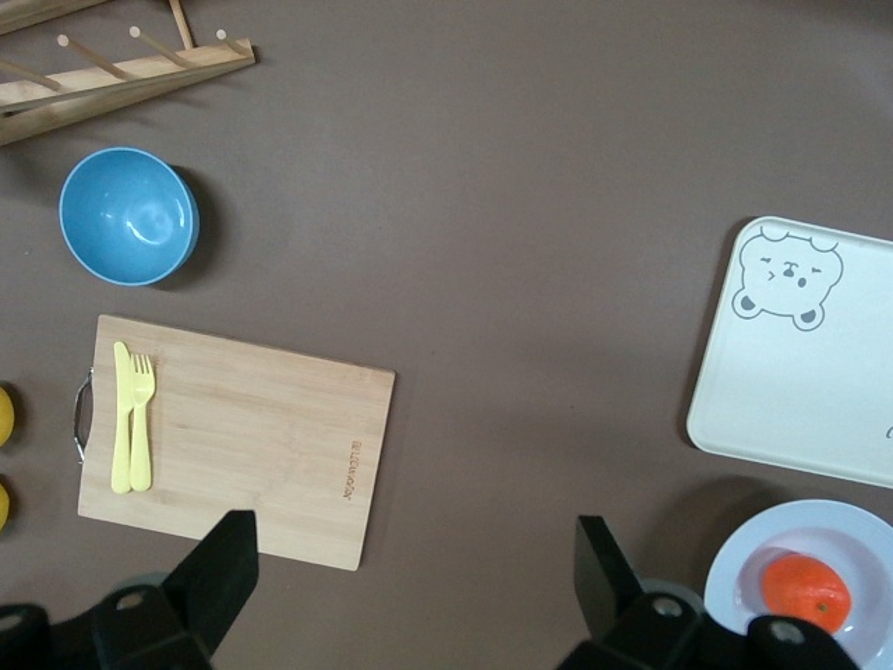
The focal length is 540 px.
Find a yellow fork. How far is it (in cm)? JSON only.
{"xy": [144, 376], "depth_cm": 58.6}
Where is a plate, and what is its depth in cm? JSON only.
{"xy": [839, 533], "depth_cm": 60.9}
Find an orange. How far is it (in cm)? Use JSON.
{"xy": [801, 586], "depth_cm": 58.6}
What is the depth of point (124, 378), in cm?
58.6
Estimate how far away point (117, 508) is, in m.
0.61
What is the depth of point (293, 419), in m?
0.60
